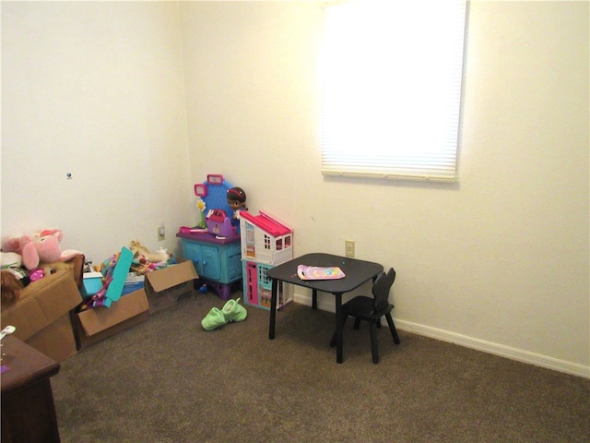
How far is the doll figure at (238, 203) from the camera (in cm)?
292.7
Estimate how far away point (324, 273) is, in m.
2.27
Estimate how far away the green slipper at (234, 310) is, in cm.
260.5
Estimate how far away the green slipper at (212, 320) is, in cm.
250.2
